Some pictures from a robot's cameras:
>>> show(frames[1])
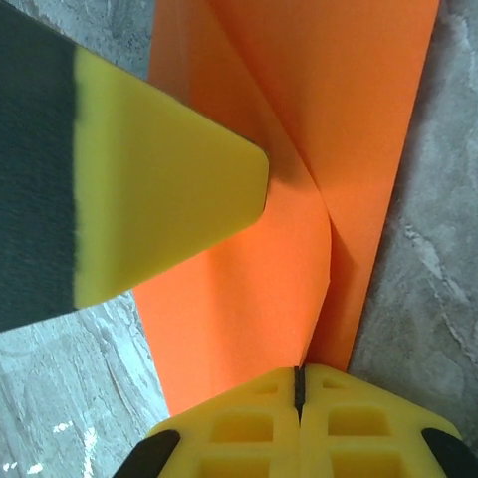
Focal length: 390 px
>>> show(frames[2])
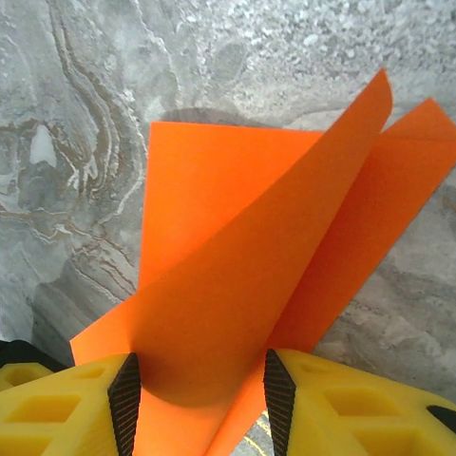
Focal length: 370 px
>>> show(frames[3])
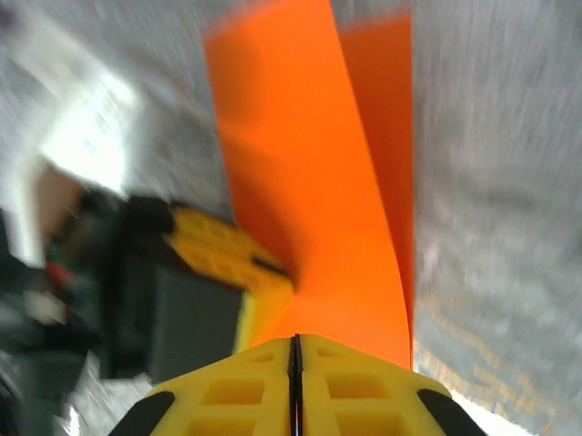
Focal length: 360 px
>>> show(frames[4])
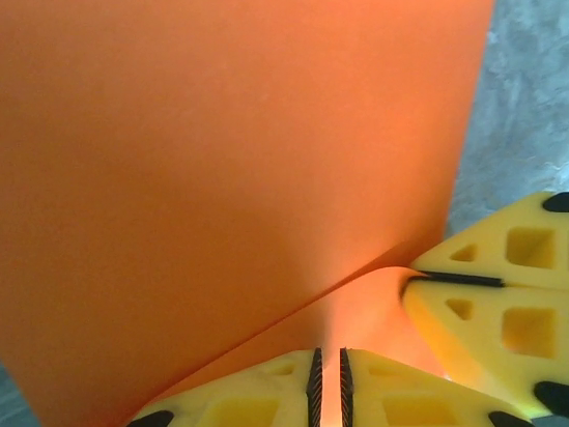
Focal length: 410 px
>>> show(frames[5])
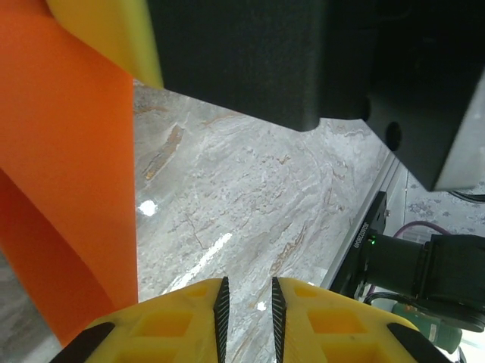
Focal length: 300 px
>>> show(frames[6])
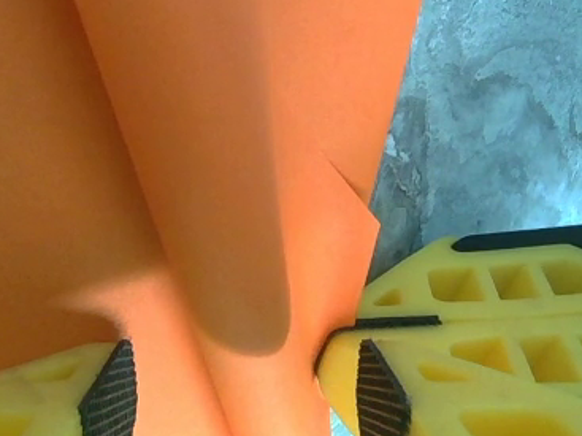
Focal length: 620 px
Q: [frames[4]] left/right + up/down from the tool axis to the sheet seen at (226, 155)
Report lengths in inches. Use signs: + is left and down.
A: 0.6, -2.1
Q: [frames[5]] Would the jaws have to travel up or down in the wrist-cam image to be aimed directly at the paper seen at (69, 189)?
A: up
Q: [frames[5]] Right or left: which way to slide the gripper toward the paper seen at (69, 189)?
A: left
